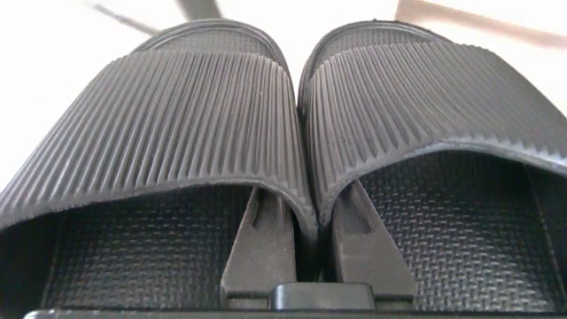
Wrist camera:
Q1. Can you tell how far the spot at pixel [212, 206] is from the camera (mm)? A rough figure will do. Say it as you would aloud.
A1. One hundred two millimetres.

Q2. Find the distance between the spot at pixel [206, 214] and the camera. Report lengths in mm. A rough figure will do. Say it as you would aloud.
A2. One hundred two millimetres.

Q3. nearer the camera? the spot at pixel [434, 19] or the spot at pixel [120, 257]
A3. The spot at pixel [120, 257].

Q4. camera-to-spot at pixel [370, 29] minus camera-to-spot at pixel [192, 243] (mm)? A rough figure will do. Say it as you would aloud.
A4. Twenty-eight millimetres.

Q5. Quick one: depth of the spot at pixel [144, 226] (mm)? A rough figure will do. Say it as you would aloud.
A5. One hundred millimetres.

